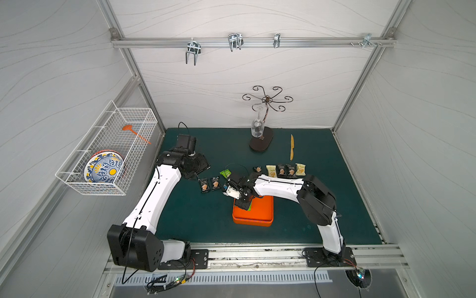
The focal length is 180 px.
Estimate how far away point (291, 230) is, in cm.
82.7
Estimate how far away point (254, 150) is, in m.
1.11
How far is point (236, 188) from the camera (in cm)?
73.4
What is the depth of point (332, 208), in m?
0.53
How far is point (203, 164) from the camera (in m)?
0.72
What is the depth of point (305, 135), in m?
1.21
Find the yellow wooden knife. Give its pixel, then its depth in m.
(292, 142), 1.165 m
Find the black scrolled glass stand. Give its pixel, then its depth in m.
(260, 144), 1.155 m
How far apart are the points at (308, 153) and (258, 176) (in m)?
0.56
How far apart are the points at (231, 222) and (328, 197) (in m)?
0.47
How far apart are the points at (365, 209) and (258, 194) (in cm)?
61.5
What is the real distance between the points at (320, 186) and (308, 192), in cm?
4.2
